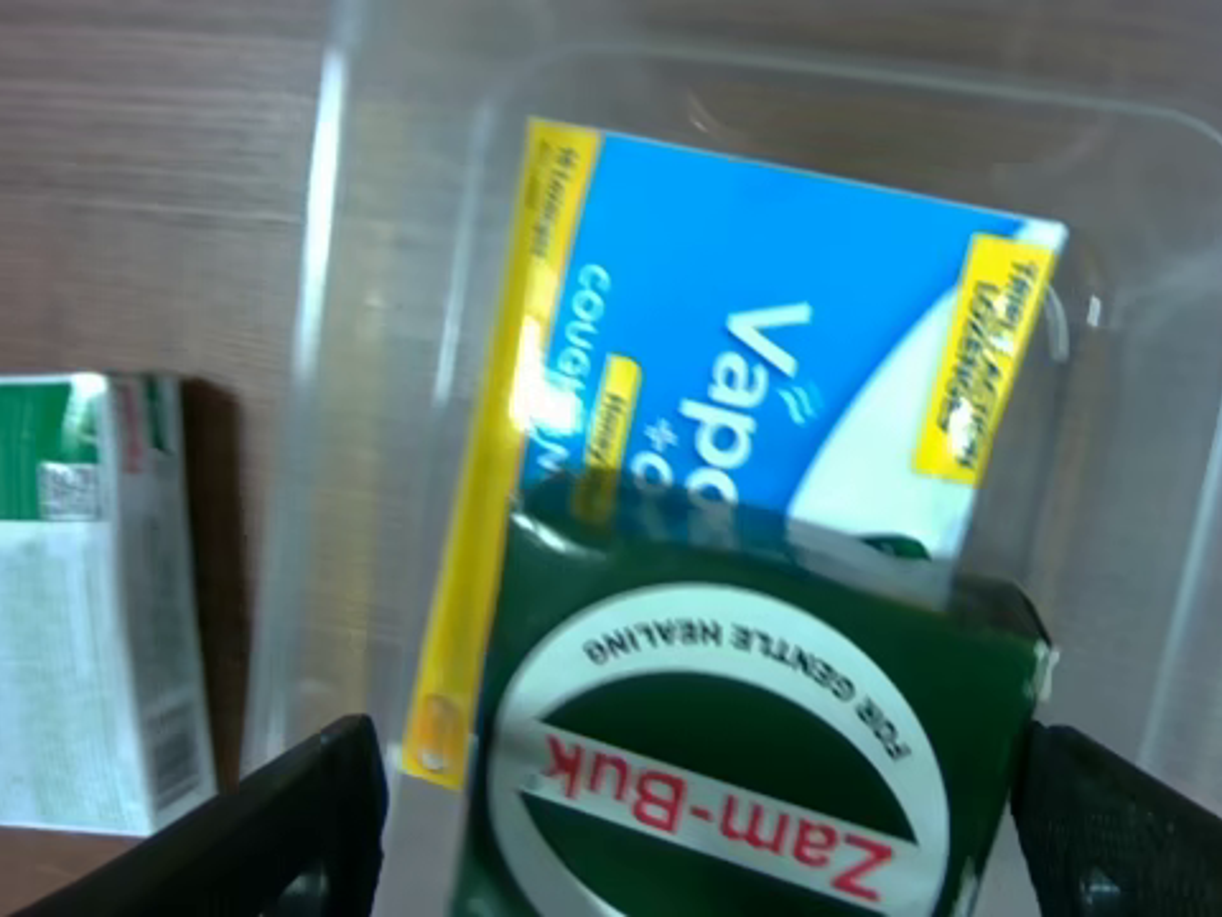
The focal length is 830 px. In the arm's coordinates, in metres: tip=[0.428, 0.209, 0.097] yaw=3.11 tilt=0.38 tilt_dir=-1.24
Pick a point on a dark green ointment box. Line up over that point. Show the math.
Dark green ointment box: pixel (754, 722)
Where the gripper would land: (720, 754)
Offset right in the image ≈ 0.005 m
Offset up in the image ≈ 0.004 m
Image right, in the arm's axes = (cos(yaw), sin(yaw)) = (cos(3.11), sin(3.11)) = (-1.000, 0.032)
Image up, in the arm's axes = (-sin(yaw), cos(yaw)) = (-0.032, -1.000)
Move = offset right × image right + offset up × image up = 0.005 × (-1.000, 0.032) + 0.004 × (-0.032, -1.000) = (-0.005, -0.004) m
Target = tip + move = (0.428, 0.209) + (-0.005, -0.004) = (0.423, 0.205) m
Length of the move = √((-0.005)² + (-0.004)²) = 0.006 m
Lined up before the move (within 0.02 m)? 0.006 < 0.02, so yes
